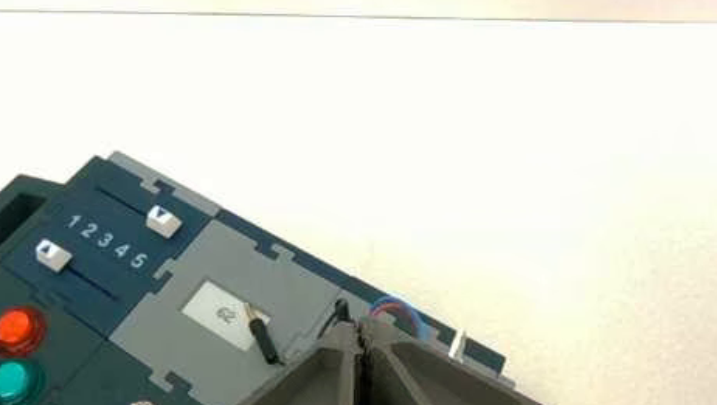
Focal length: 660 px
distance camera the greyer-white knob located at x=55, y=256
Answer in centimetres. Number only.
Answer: 39.4
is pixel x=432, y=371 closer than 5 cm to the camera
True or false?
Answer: False.
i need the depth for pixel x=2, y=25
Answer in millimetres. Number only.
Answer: 690
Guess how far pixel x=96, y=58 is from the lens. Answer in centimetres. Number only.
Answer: 65.0
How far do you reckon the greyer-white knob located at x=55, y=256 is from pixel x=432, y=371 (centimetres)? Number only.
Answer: 34.8
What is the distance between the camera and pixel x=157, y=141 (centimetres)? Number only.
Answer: 57.9
